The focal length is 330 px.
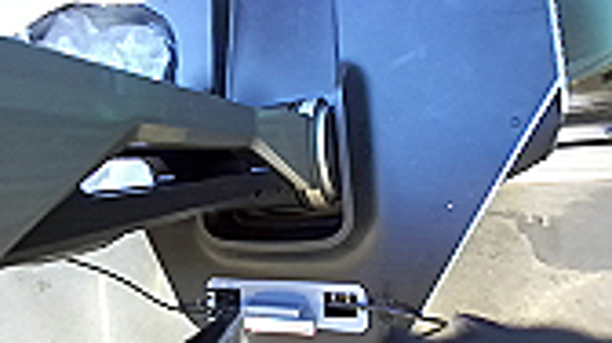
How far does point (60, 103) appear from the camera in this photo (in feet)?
0.409

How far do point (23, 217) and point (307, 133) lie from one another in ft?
0.759

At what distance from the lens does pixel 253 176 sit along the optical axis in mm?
275

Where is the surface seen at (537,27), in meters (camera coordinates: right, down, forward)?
(0.237, -0.147, 0.333)

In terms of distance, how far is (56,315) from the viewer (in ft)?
3.357

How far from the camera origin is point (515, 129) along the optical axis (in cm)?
33.4

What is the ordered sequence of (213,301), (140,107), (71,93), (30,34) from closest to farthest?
(71,93) → (140,107) → (30,34) → (213,301)

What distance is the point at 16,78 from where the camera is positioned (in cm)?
10.9

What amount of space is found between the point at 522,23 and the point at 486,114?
10.0 cm

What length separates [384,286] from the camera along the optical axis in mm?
366

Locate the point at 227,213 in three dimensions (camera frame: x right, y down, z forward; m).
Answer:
(-0.106, 0.058, 0.452)

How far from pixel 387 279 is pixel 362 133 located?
167 millimetres

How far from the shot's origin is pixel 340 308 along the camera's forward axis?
0.375 meters

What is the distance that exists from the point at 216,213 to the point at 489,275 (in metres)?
0.522

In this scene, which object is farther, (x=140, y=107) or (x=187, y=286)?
(x=187, y=286)

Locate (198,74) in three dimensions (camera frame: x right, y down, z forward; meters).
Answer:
(-0.152, -0.139, 0.470)

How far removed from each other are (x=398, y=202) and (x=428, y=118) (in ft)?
0.322

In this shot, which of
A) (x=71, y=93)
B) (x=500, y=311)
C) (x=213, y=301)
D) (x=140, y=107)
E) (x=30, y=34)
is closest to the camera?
(x=71, y=93)

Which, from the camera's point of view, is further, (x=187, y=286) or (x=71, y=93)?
(x=187, y=286)

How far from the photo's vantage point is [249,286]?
0.425 meters

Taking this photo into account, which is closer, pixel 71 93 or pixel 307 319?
pixel 71 93

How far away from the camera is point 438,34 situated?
0.365 metres

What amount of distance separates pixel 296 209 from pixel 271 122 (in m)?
0.161
